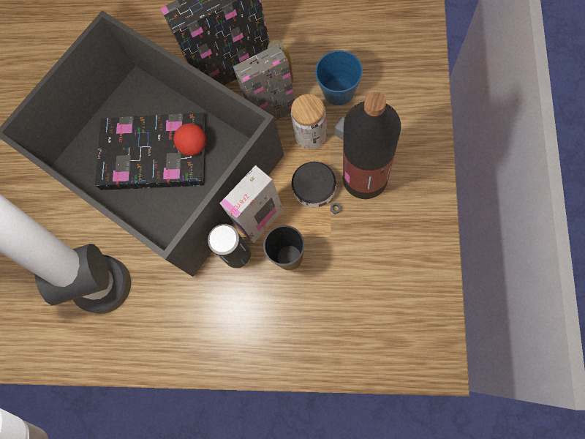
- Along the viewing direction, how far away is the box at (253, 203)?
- ~0.874 m
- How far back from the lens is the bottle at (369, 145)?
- ~0.800 m
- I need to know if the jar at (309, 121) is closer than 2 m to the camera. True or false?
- true
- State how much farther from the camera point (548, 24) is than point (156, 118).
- ~0.761 m
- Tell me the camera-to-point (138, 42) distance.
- ~0.992 m
